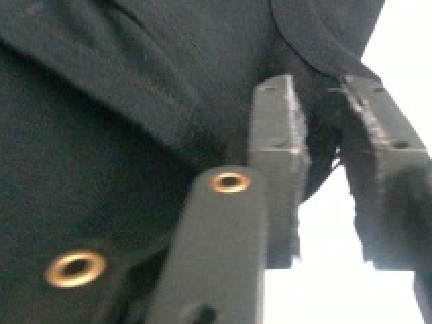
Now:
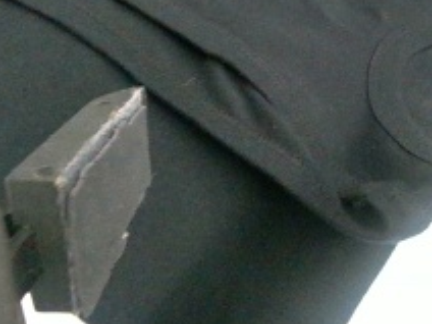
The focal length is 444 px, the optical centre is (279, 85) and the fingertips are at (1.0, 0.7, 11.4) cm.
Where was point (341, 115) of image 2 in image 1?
[238, 33]
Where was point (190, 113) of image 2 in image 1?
[29, 48]
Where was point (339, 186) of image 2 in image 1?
[231, 125]
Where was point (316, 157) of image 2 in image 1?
[203, 90]
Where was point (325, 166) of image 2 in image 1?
[214, 99]
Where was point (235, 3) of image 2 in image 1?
out of view
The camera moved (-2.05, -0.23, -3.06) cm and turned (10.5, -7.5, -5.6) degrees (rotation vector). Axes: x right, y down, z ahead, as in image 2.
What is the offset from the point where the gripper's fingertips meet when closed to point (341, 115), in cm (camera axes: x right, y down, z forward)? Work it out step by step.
Same point in image 1: (238, 33)
Lens distortion: small
With the camera's turn undone = (238, 33) rotated by (-10.5, 7.5, 5.6) degrees = (298, 114)
Disparity in x = 298 − 341 = -43 px
Pixels from centre = 298 − 279 = 19 px
Depth = (focal length × move right − pixels from centre × move ahead) / disparity = (444 × (-2.05) − 19 × (-3.06)) / (-43) = (-910.2 − (-58.14)) / (-43) = -852.06 / (-43) = 19.8 cm
Right of the camera = (x − centre x) × depth / focal length = (341 − 279) × 19.8 / 444 = 2.8 cm
Down from the camera = (y − centre y) × depth / focal length = (115 − 85) × 19.8 / 444 = 1.3 cm
Offset = (right, down, depth) − fingertips = (2.8, 1.3, 19.8) − (1.0, 0.7, 11.4) = (1.8, 0.6, 8.4) cm
Between the fingers? no
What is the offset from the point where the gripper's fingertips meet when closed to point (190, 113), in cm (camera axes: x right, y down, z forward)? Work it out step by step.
Same point in image 1: (29, 48)
Lens distortion: small
With the camera's turn undone = (29, 48) rotated by (-10.5, 7.5, 5.6) degrees = (102, 109)
Disparity in x = 102 − 190 = -88 px
Pixels from centre = 102 − 279 = -177 px
Depth = (focal length × move right − pixels from centre × move ahead) / disparity = (444 × (-2.05) − (-177) × (-3.06)) / (-88) = (-910.2 − 541.62) / (-88) = -1451.82 / (-88) = 16.5 cm
Right of the camera = (x − centre x) × depth / focal length = (190 − 279) × 16.5 / 444 = -3.3 cm
Down from the camera = (y − centre y) × depth / focal length = (113 − 85) × 16.5 / 444 = 1.0 cm
Offset = (right, down, depth) − fingertips = (-3.3, 1.0, 16.5) − (1.0, 0.7, 11.4) = (-4.3, 0.3, 5.1) cm
Between the fingers? no
